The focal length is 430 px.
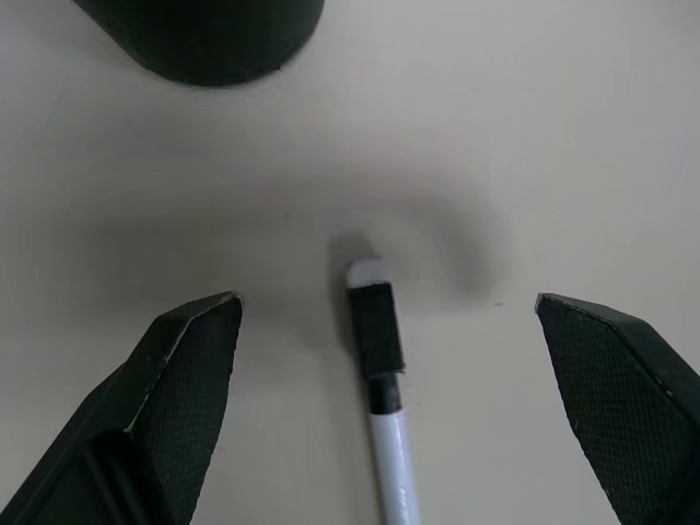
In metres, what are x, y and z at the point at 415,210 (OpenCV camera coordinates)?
(0.018, -0.015, 0.117)

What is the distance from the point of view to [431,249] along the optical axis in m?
0.12

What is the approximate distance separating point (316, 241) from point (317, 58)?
0.05m

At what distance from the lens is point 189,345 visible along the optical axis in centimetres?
7.3

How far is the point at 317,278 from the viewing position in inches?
4.52

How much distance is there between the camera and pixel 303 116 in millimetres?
114

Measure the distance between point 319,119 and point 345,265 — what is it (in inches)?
1.56

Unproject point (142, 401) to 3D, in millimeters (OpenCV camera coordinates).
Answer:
(-29, 19, 60)

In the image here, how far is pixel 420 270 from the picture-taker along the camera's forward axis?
0.383ft

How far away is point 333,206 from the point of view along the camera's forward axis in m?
0.12

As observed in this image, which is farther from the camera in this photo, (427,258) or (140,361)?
(427,258)

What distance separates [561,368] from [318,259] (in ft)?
0.21

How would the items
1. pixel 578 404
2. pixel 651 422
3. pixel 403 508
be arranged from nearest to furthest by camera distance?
pixel 651 422
pixel 578 404
pixel 403 508

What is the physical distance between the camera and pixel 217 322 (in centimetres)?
8.4

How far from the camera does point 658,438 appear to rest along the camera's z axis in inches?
2.45

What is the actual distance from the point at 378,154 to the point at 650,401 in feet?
0.27

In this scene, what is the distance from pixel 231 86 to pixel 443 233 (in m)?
0.07

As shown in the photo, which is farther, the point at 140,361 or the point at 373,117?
the point at 373,117

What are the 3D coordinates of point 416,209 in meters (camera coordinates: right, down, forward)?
(0.018, -0.015, 0.117)

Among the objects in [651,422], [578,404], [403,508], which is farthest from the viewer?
[403,508]

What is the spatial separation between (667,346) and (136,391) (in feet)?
0.28

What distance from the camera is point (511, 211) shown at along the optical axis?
11.9 cm

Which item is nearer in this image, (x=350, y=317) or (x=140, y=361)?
(x=140, y=361)
